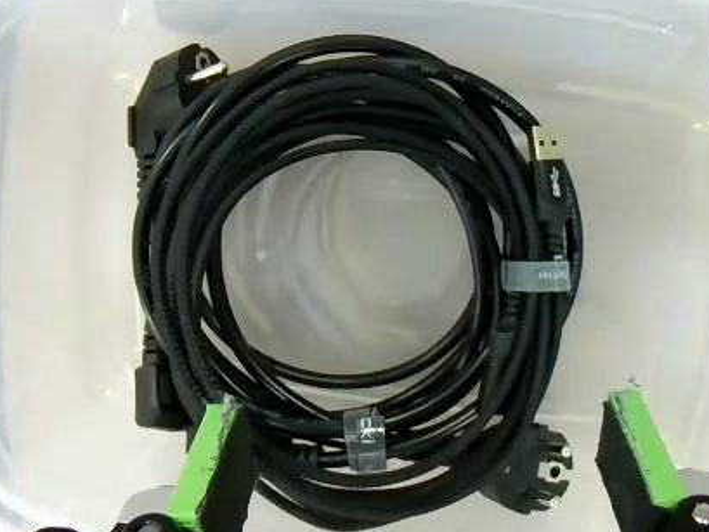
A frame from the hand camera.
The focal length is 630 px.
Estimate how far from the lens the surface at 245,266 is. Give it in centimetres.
Roughly 27.9 centimetres
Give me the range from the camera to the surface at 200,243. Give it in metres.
Roughly 0.226 metres
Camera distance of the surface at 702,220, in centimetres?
Roughly 23.5 centimetres
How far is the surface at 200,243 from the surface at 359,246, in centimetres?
Roughly 7.4 centimetres
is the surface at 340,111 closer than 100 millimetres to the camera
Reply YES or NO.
NO
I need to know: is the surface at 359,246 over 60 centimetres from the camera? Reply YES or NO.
NO
